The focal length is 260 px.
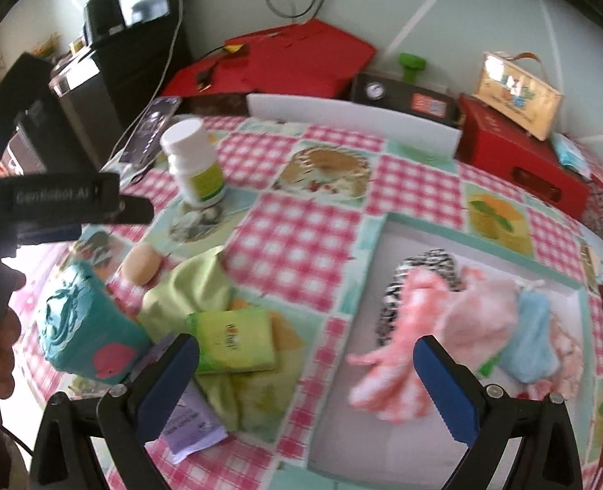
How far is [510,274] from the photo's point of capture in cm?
21.7

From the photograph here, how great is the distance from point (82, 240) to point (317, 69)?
0.469 meters

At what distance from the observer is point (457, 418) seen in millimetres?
58

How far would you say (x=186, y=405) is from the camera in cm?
15.1

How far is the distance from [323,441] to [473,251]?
0.750 ft

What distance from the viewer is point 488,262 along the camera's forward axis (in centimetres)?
22.4

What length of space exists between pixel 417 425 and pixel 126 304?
302 mm

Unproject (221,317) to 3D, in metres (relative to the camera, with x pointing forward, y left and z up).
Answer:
(0.185, 0.061, -0.055)

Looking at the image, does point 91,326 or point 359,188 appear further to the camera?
point 359,188

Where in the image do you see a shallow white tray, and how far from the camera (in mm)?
(383,438), 144 mm

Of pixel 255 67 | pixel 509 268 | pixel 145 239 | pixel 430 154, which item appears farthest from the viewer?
pixel 255 67

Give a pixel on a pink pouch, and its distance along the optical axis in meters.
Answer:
(480, 313), 0.121 meters

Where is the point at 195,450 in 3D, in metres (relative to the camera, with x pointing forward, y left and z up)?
(0.131, 0.078, -0.147)

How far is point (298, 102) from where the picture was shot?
0.428 m

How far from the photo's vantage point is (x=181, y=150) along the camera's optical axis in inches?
9.18

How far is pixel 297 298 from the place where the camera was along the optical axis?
223mm

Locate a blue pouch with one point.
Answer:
(530, 342)

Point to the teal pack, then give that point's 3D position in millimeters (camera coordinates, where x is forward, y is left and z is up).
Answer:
(86,321), at (128, 152, -51)

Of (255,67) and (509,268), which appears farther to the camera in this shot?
(255,67)

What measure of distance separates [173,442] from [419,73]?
828 mm

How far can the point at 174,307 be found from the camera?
0.210 meters

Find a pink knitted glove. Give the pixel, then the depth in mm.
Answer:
(392, 367), 132 mm
